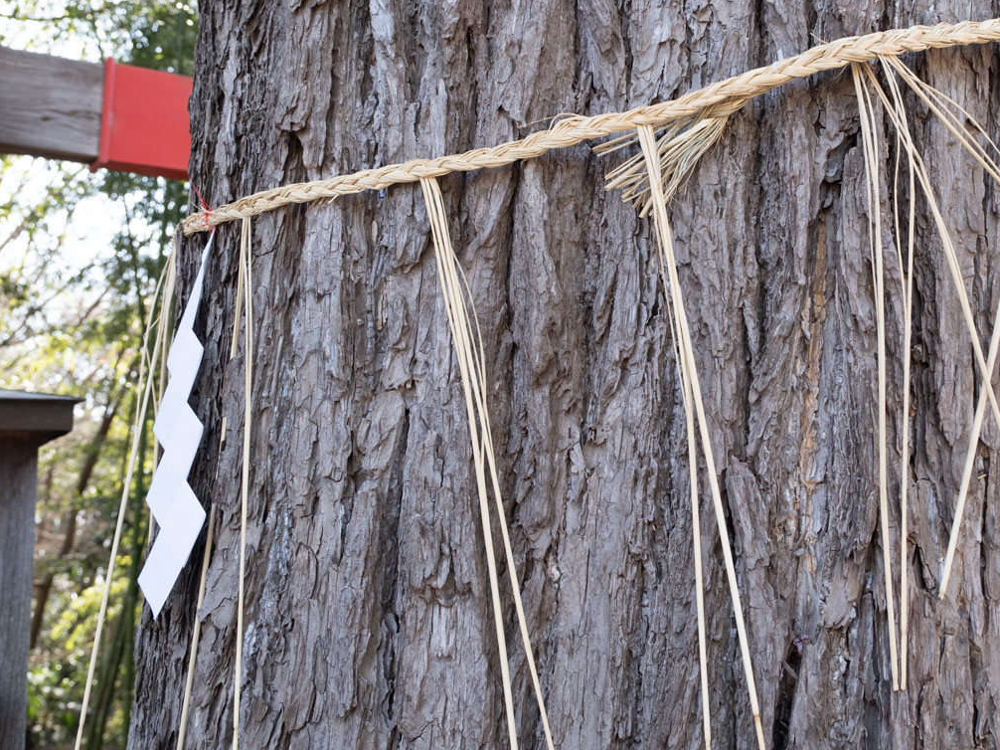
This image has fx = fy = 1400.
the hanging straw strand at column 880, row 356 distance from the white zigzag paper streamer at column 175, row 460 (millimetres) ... 838
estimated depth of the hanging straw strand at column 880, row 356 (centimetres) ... 146.1
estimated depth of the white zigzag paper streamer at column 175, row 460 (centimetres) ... 166.3
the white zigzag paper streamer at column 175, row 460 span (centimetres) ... 45.1
